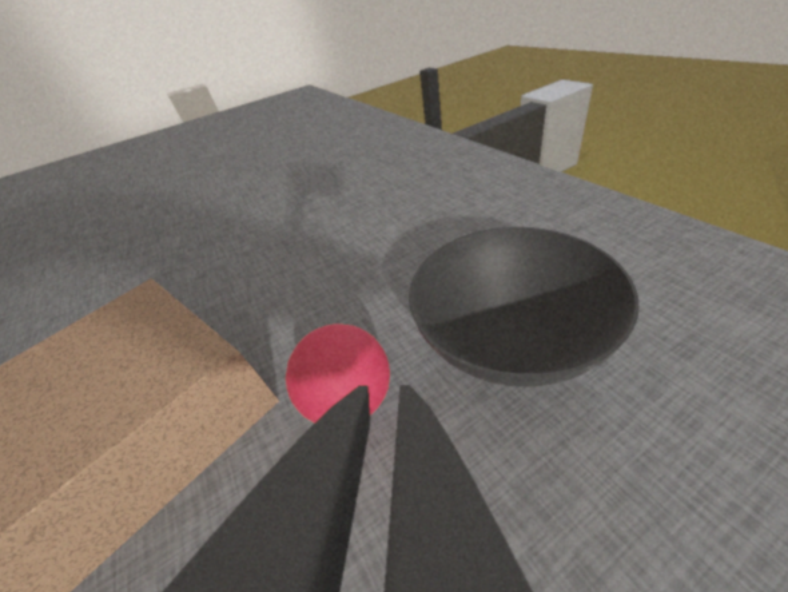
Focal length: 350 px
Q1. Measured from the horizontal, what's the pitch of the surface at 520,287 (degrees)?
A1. 46

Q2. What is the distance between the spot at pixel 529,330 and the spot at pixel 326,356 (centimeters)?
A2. 15.7

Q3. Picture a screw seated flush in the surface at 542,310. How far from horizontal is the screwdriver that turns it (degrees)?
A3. 48

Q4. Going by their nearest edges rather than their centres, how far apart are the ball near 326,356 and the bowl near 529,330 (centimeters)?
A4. 2.7

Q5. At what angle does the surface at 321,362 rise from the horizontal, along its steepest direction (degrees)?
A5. 23

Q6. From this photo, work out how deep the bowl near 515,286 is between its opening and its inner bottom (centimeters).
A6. 5.4

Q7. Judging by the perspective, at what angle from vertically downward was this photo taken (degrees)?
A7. 49

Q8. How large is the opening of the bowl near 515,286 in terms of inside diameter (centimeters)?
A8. 13.7

